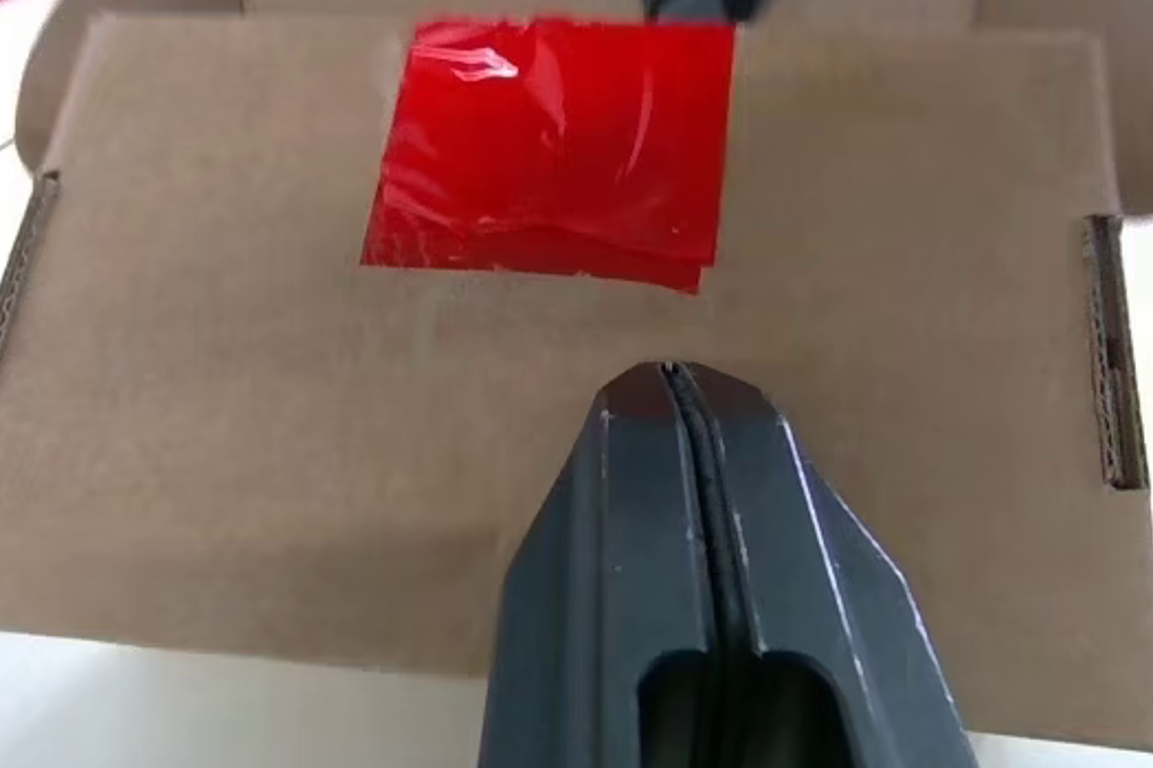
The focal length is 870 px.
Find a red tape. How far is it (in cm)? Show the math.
Location: (556, 145)
Endpoints: (391, 131), (724, 159)
Size in pixels = sqrt((724 - 391)^2 + (159 - 131)^2) = 334 px
Actual size: about 4.4 cm
Depth = focal length * actual size / size in pixels = 870 * 4.4 / 334 = 11.5 cm
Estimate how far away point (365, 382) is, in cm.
10.7
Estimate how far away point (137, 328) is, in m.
0.112
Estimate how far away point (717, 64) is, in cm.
11.6
